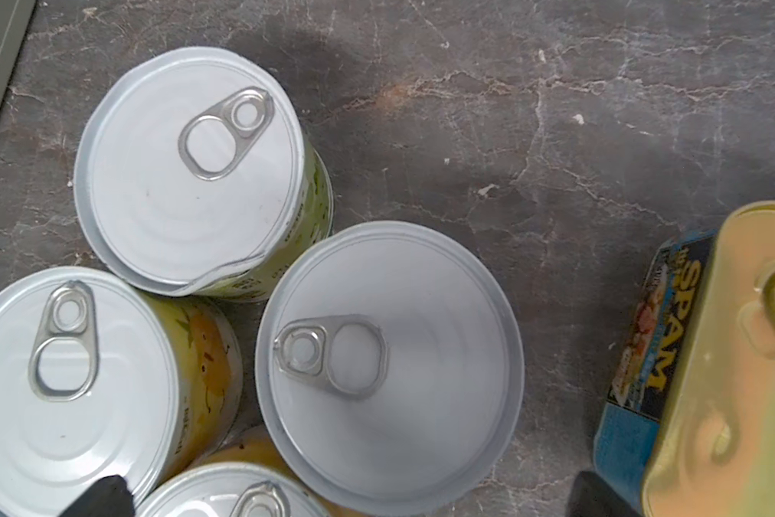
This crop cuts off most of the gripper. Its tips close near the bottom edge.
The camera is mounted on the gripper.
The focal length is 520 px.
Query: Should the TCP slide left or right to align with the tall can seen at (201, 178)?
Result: Left.
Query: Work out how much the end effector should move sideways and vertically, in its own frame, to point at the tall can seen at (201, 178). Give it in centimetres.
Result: 4.4 centimetres to the left, 2.5 centimetres up.
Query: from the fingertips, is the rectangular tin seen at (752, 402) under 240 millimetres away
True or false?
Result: True.
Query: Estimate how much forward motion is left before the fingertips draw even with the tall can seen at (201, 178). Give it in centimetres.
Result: 8.8 centimetres.
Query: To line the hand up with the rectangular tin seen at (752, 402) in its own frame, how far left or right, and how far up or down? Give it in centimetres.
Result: 11.6 centimetres to the right, 2.2 centimetres down.
